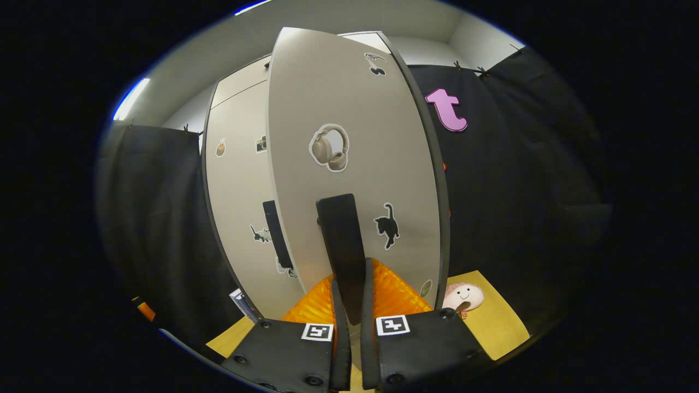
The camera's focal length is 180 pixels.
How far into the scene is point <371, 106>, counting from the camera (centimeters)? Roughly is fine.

15

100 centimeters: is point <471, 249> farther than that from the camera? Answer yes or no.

no

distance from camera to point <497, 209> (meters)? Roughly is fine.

0.58

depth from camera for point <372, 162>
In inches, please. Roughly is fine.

6

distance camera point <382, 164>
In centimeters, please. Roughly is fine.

15

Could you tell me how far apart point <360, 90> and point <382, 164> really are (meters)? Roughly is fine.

0.09

